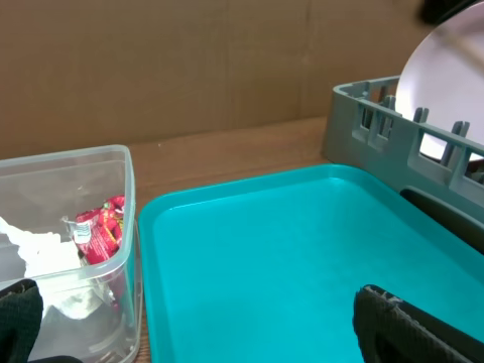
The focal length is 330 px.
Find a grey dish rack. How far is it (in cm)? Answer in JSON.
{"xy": [372, 140], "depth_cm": 41.5}
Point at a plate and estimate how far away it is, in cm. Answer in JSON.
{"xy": [444, 86], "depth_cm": 42.2}
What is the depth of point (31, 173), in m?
0.332
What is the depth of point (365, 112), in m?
0.424
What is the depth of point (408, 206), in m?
0.359
